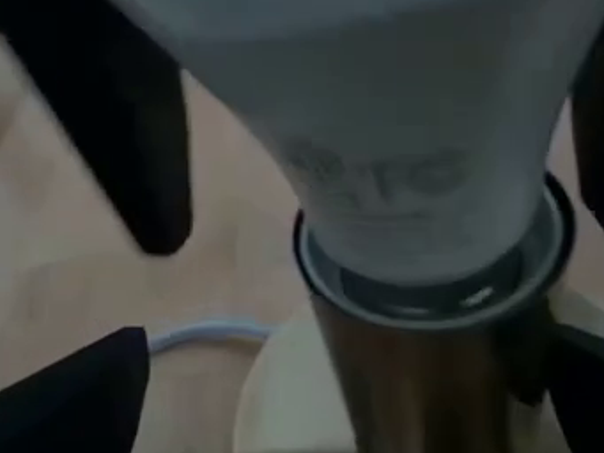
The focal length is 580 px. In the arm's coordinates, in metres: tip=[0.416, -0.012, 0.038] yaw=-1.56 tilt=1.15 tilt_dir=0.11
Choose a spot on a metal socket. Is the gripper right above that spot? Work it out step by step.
Metal socket: pixel (417, 390)
Where the gripper would land: (342, 346)
Error right in the picture ≈ 0.012 m
Error up in the picture ≈ -0.016 m
Picture right, in the arm's axes = (cos(yaw), sin(yaw)) = (cos(-1.56), sin(-1.56)) = (0.011, -1.000)
Picture up, in the arm's axes = (-sin(yaw), cos(yaw)) = (1.000, 0.011)
Move = error right · picture right + error up · picture up = 0.012 · (0.011, -1.000) + (-0.016) · (1.000, 0.011) = (-0.016, -0.012) m
Target = tip + move = (0.416, -0.012) + (-0.016, -0.012) = (0.400, -0.024) m
Length of the move = √((-0.016)² + (-0.012)²) = 0.02000 m
Lined up (within 0.02 m)? 0.02000 ≥ 0.02, so no
